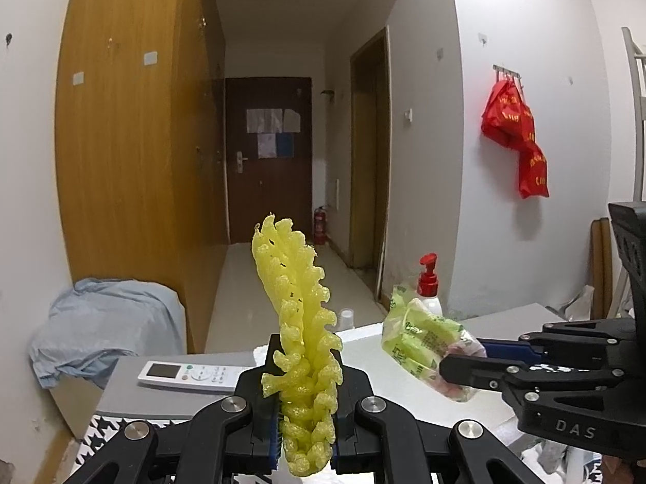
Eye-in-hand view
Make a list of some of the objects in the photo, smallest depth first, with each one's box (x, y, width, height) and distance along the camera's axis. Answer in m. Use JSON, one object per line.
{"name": "white remote control", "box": [138, 360, 112, 33], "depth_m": 0.428}
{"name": "light blue cloth", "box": [29, 279, 157, 109], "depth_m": 1.004}
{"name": "red plastic bag", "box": [482, 77, 53, 74], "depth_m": 1.097}
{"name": "red plastic bag", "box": [518, 142, 31, 57], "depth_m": 1.219}
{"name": "brown door", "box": [349, 31, 41, 257], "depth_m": 2.496}
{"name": "brown door", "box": [226, 77, 87, 166], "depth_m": 3.594}
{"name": "red fire extinguisher", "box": [313, 207, 14, 38], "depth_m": 3.820}

